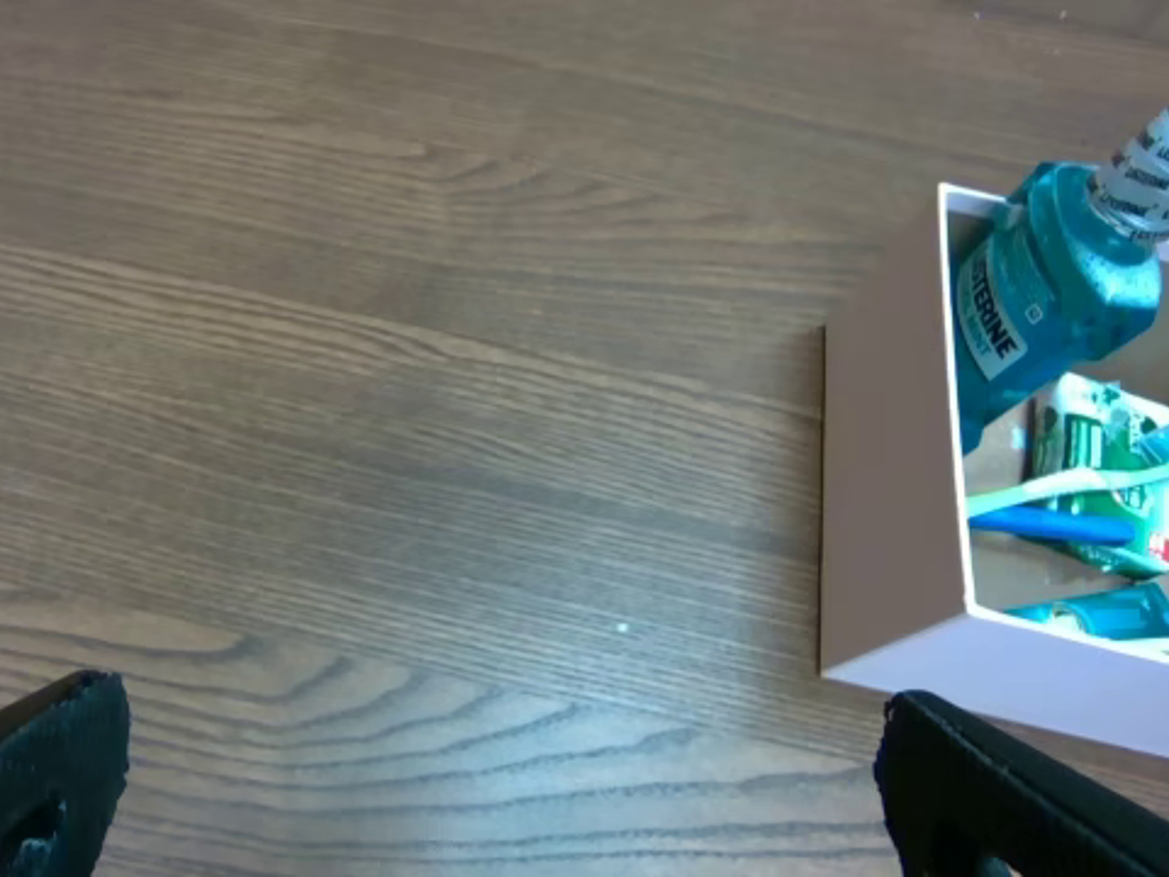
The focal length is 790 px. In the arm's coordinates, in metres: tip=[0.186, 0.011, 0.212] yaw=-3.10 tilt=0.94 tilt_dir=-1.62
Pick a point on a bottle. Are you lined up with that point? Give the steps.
Bottle: pixel (1058, 293)
Where the gripper would land if it went straight down: (424, 807)
Offset right in the image: about 0.210 m
Offset up in the image: about 0.160 m
Image right, in the arm's axes = (cos(yaw), sin(yaw)) = (cos(-3.10), sin(-3.10)) = (-0.999, -0.042)
Image up, in the arm's axes = (-sin(yaw), cos(yaw)) = (0.042, -0.999)
Move = offset right * image right + offset up * image up = 0.210 * (-0.999, -0.042) + 0.160 * (0.042, -0.999) = (-0.203, -0.169) m
Goal = tip + move = (0.186, 0.011) + (-0.203, -0.169) = (-0.017, -0.158) m
Length of the move = sqrt((-0.203)^2 + (-0.169)^2) = 0.264 m
Lined up (within 0.02 m)? 0.264 >= 0.02, so no
